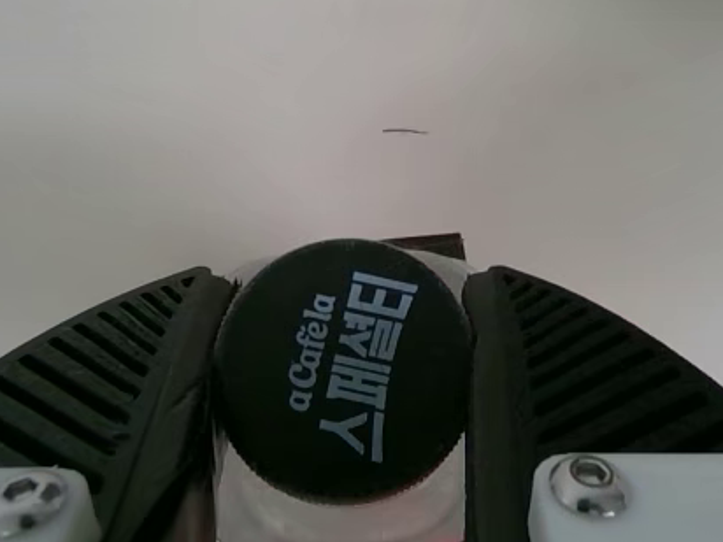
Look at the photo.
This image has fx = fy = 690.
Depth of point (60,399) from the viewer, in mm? 88
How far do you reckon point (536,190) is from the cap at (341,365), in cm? 27
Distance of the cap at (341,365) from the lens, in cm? 10
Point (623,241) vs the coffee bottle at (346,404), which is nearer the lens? coffee bottle at (346,404)
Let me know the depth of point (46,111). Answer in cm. 34
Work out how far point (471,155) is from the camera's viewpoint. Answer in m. 0.35
